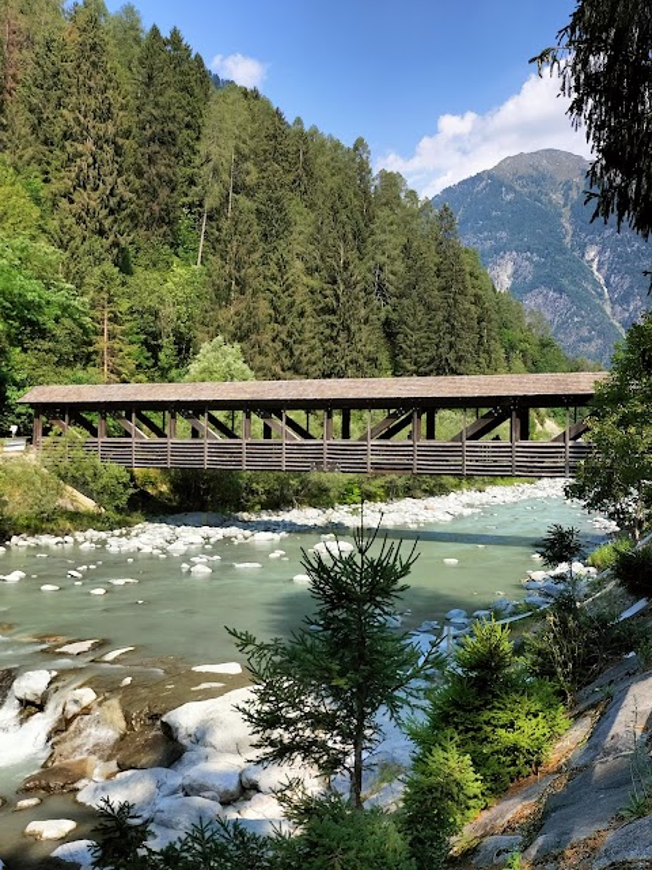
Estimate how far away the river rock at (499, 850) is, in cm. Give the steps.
Edges: (473, 853), (520, 850)
Actual span ≈ 23.1 cm
Span in pixels = √((520 − 473)² + (853 − 850)²) = 47 px
Focal length ≈ 690 px
Depth = focal length × actual span / span in pixels = 690 × 23.1 / 47 = 339.1 cm
